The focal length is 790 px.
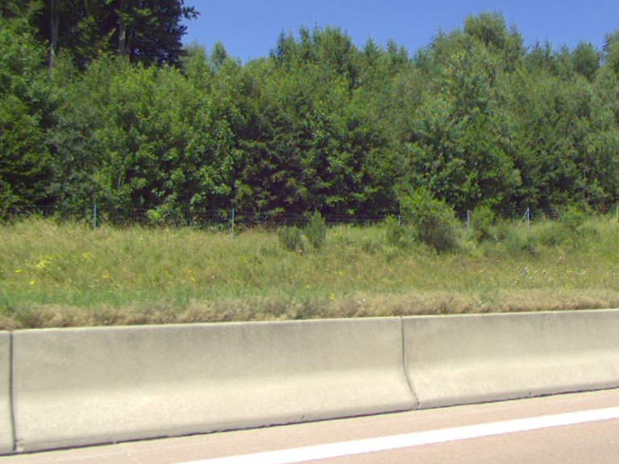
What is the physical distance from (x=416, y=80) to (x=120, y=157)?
2356 centimetres

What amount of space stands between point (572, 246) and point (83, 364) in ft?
137

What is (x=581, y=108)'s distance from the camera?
58382 mm

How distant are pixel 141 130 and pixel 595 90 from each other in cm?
4227

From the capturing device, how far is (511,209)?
177 ft

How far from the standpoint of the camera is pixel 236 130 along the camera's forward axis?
1675 inches

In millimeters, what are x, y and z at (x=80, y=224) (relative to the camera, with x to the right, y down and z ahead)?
(-9817, -295, 33997)

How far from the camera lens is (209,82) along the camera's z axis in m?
43.4

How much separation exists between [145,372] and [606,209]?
58.1 meters

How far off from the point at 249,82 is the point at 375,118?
13969 millimetres

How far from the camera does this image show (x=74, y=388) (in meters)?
5.89

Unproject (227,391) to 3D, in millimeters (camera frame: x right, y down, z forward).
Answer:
(-672, 1256, 6487)

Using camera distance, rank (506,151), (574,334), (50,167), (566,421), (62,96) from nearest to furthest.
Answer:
(566,421) < (574,334) < (50,167) < (62,96) < (506,151)

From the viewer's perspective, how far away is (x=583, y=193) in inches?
2267

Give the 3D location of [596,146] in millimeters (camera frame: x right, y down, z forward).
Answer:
(20629, -5877, 56602)

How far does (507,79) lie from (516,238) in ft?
73.0

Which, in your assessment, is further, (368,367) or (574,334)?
(574,334)

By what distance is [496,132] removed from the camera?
5040cm

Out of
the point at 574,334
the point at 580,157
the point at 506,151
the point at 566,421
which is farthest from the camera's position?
the point at 580,157

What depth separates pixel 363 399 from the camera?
7.03 m

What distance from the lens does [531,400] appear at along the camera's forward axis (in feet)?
24.5

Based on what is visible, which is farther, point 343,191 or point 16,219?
point 343,191

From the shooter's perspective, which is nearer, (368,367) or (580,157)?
(368,367)
